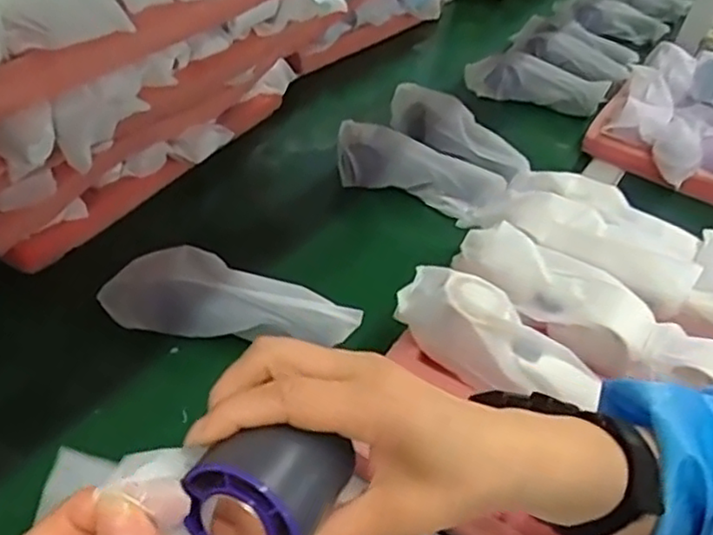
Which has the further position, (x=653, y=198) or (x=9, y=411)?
(x=653, y=198)

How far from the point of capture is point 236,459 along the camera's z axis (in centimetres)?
26.3

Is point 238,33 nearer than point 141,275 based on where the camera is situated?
No

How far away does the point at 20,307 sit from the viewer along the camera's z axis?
69.1cm

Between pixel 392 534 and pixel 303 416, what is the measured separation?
0.206 feet

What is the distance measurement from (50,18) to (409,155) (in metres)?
0.39

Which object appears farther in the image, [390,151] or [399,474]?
[390,151]

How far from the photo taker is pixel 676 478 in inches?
13.89

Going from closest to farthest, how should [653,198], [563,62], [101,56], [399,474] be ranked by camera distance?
1. [399,474]
2. [101,56]
3. [653,198]
4. [563,62]

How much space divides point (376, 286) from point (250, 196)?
184mm

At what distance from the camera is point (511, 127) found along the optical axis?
3.314 feet

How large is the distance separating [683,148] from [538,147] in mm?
176

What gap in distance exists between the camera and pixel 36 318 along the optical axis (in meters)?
0.70

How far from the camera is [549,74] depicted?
38.38 inches

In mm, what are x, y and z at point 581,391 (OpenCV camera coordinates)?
(166, 92, 514)

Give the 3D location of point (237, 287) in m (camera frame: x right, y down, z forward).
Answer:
(-0.092, 0.015, 0.517)

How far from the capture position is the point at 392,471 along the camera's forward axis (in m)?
0.27

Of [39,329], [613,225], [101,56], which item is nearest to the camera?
[101,56]

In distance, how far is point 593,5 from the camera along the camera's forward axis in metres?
1.25

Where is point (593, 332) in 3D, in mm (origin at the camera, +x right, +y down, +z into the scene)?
(183, 50, 539)

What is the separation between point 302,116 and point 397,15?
237 mm

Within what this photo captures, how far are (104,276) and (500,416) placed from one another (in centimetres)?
54.8

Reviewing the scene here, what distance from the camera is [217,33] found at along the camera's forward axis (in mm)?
633
